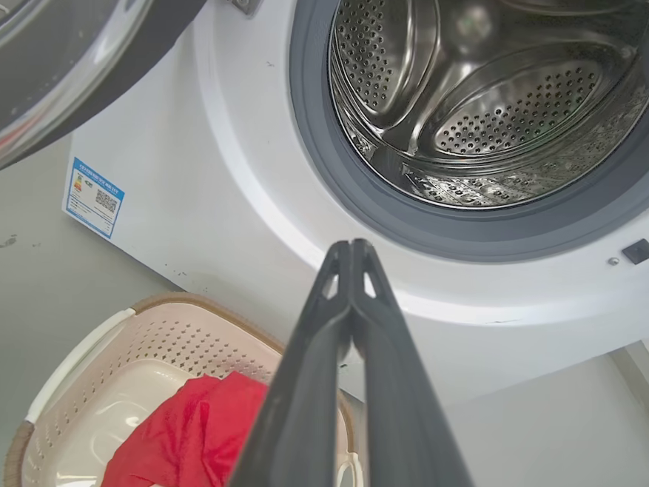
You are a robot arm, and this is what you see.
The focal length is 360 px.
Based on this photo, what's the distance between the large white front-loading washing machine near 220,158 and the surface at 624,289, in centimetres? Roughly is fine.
43
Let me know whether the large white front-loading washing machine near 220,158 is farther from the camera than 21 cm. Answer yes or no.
yes
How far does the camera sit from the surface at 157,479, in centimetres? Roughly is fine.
36
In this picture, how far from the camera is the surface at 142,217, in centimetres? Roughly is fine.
48
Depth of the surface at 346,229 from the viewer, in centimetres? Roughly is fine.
41
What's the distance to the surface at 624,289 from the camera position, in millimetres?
337
